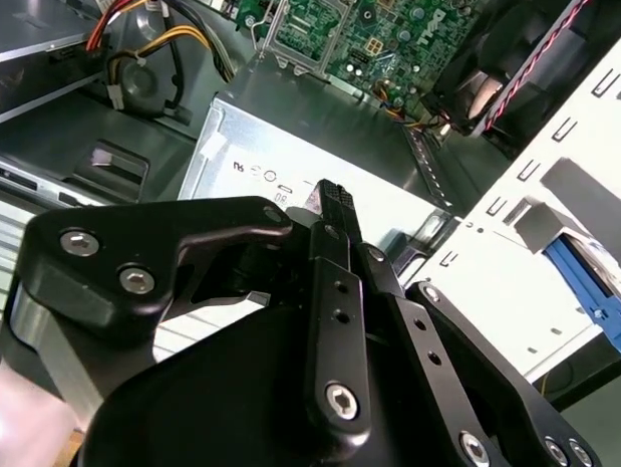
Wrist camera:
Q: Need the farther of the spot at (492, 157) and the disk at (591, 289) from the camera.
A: The disk at (591, 289)
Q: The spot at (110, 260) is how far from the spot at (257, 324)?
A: Approx. 3 centimetres
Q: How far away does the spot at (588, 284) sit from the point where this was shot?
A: Approx. 31 centimetres
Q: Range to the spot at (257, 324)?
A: Approx. 8 centimetres
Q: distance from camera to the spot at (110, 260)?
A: Approx. 7 centimetres
